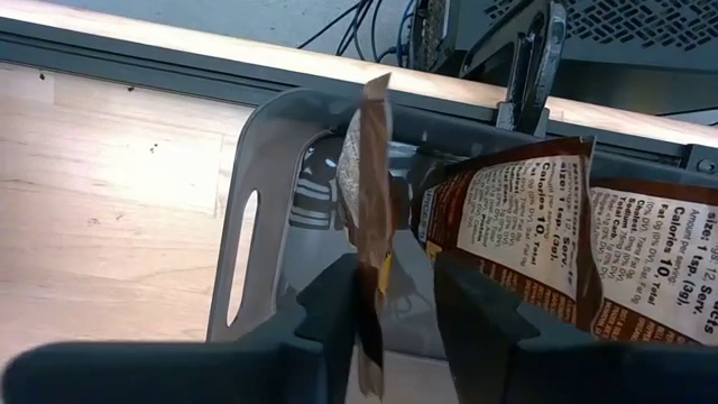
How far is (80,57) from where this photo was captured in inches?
7.08

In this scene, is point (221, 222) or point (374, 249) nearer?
point (374, 249)

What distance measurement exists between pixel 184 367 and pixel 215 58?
174 mm

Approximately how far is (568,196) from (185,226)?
0.627 ft

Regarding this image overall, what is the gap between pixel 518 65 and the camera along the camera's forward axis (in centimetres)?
17.4

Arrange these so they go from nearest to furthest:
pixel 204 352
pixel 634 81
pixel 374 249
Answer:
pixel 204 352
pixel 374 249
pixel 634 81

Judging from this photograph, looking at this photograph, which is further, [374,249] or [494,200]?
[494,200]

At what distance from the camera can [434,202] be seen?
0.600 ft

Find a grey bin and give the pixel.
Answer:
(264,192)

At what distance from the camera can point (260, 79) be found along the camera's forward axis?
180 mm

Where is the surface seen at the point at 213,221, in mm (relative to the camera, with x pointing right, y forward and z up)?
(-84, 207, -10)

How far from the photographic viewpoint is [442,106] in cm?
18.3

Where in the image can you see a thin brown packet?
(368, 213)

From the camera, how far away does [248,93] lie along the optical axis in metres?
0.18

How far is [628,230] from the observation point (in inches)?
5.15

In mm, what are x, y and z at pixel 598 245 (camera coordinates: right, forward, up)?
(94, 141, -16)

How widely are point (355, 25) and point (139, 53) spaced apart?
0.67 metres

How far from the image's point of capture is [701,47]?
1.482 feet

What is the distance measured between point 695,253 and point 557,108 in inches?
4.20
